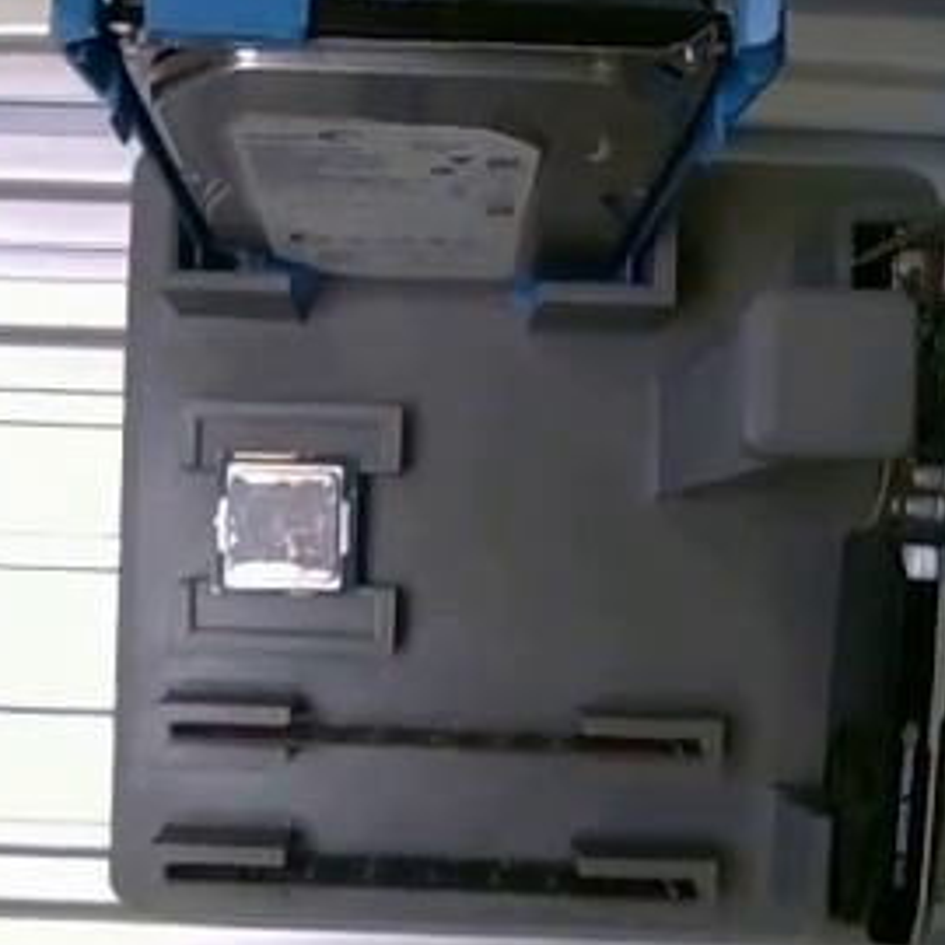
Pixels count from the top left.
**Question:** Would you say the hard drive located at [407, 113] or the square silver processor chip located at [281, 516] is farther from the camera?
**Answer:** the square silver processor chip

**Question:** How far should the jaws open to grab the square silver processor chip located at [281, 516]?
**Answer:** around 0.033 m

